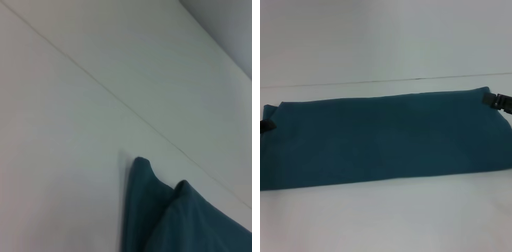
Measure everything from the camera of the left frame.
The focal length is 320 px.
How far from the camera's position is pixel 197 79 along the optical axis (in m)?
0.568

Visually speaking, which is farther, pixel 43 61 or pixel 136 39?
pixel 136 39

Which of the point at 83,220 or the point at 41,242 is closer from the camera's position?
the point at 41,242

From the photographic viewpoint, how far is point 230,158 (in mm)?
465

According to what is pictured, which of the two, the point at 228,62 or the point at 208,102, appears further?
the point at 228,62

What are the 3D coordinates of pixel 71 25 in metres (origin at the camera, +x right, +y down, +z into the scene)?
(-0.060, -0.109, 0.352)

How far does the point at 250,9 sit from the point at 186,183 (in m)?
0.690

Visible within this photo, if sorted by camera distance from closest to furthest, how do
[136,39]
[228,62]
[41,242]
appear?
[41,242], [136,39], [228,62]

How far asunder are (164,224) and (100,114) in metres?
0.113

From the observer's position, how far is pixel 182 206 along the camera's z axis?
10.22 inches

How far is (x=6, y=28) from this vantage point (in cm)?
27.1

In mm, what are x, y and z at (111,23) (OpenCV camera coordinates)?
(-19, -139, 436)

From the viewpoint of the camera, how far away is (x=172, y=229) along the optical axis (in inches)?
9.89

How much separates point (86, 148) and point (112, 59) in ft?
0.507

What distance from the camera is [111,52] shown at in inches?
15.15

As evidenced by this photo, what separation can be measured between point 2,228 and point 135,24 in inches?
15.73

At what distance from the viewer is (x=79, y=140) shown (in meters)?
0.256

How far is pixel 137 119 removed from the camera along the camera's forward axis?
0.340 metres

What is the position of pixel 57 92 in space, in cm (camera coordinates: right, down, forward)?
(-5.8, -2.8, 27.0)

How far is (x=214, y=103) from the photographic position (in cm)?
55.8

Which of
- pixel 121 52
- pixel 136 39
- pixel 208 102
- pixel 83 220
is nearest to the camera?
pixel 83 220

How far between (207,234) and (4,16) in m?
0.258

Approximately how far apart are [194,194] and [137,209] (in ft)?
0.191
